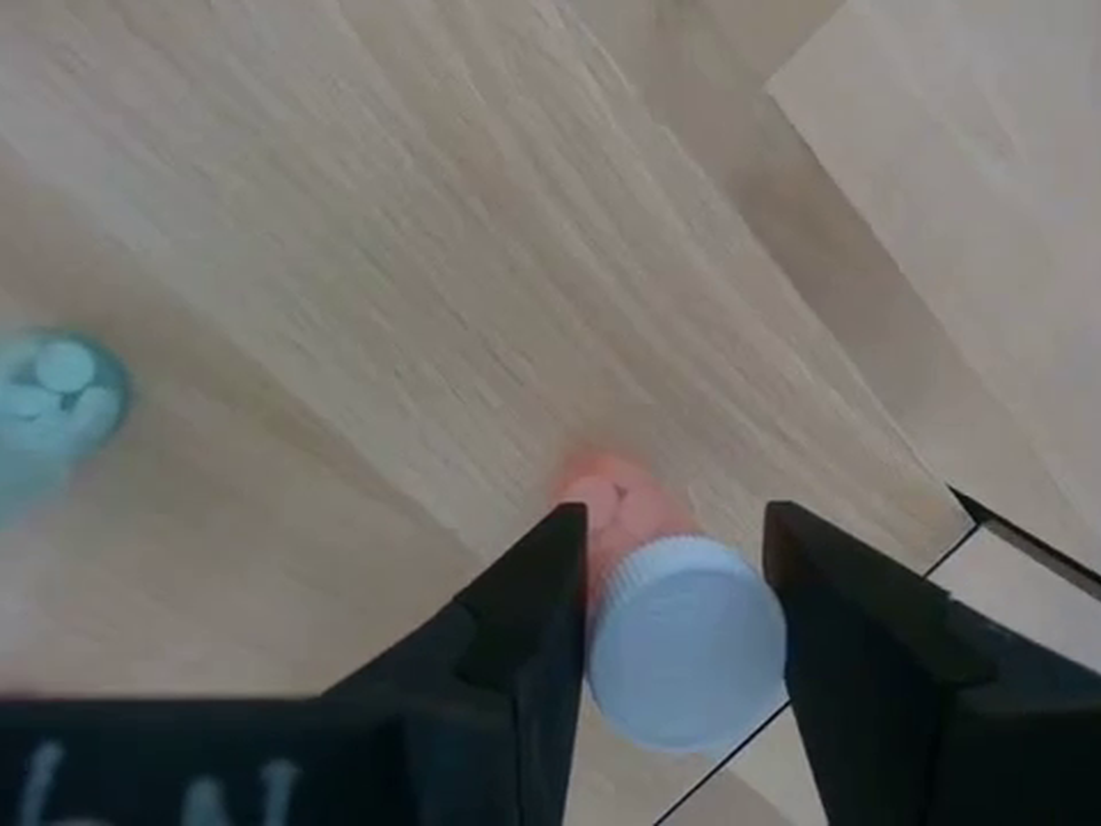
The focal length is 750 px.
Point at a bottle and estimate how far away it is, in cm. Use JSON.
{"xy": [1, 411], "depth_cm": 11.6}
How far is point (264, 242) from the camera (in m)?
0.130
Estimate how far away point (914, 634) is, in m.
0.067
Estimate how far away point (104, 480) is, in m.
0.134
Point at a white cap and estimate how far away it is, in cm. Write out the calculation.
Location: (689, 634)
Opposite edges: (686, 538), (686, 751)
Span in the image = 751 - 538 = 213 px
Real span ~ 2.8 cm
Distance = focal length * real span / span in the image = 750 * 2.8 / 213 = 9.9 cm
